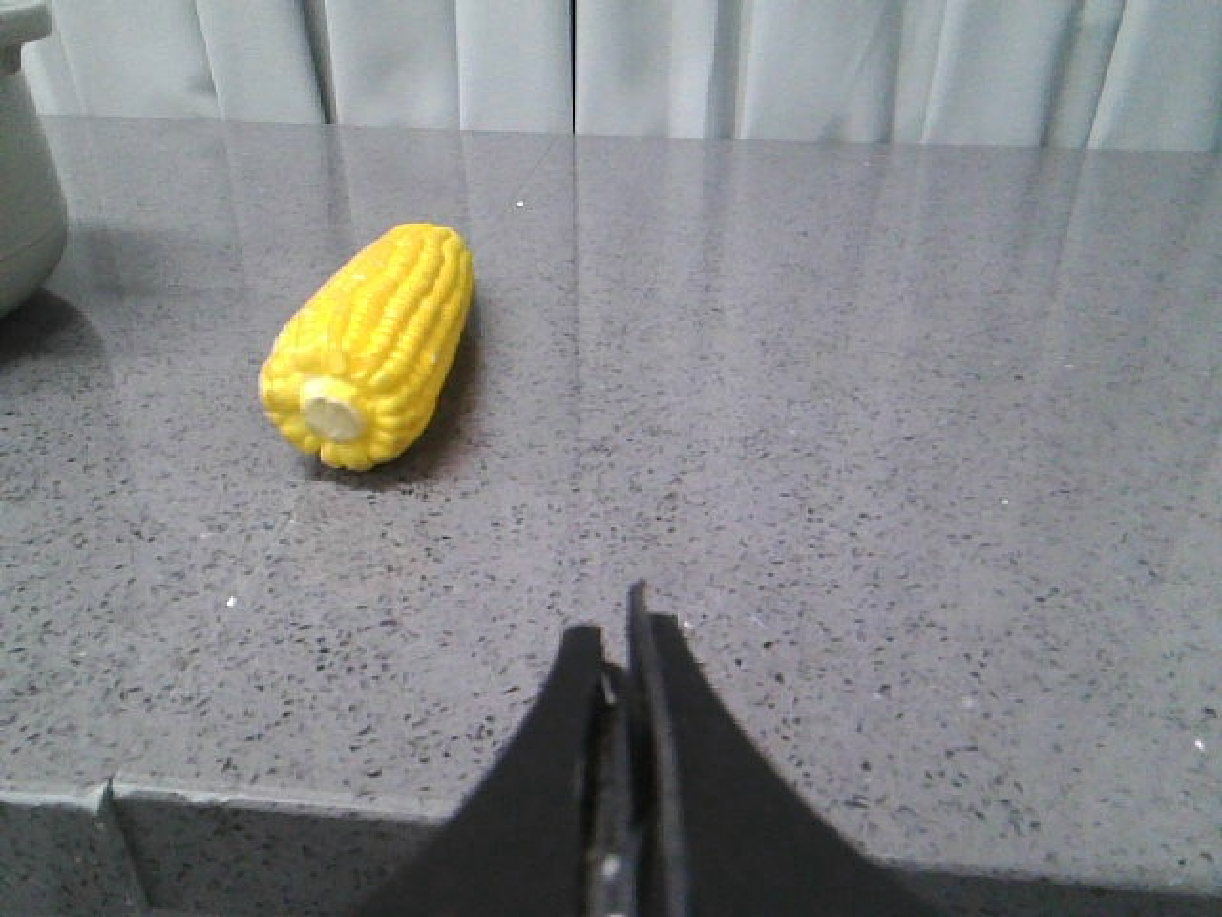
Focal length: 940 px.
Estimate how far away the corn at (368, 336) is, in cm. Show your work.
Physical size ≈ 4.9 cm
Endpoints: (304, 304), (446, 375)
Size in the image = √((446 - 304)² + (375 - 304)²) = 159 px
Distance = focal length · physical size / size in the image = 940 · 4.9 / 159 = 29.0 cm
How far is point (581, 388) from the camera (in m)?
0.346
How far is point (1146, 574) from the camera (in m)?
0.255
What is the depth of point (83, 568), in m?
0.252
